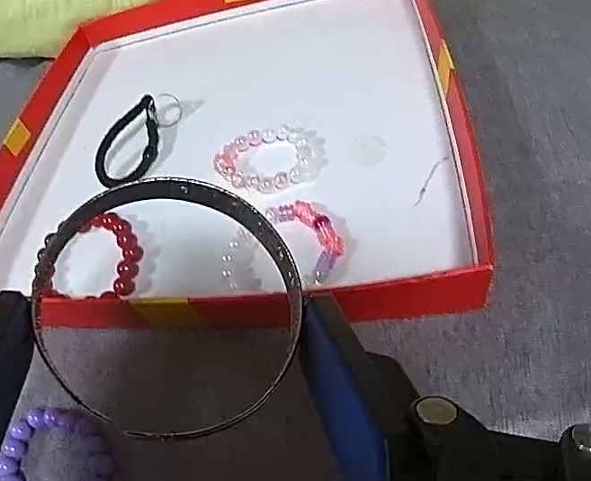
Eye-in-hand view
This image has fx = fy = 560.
Report the depth value at the point at (557, 181). Answer: Around 23.5 centimetres
If I drew a straight line from the point at (317, 7) to the point at (253, 40), how long would it be? Answer: Around 5.2 centimetres
Please report the distance between the lens and the point at (504, 347). Answer: Around 19.6 centimetres
So how far is the point at (429, 467) from the point at (494, 374)? Answer: Around 12.9 centimetres
How far is the point at (557, 181) from the point at (504, 347)? Answer: Around 8.6 centimetres
From where the camera stands, is the point at (188, 385) or the point at (317, 7) closer? Answer: The point at (188, 385)
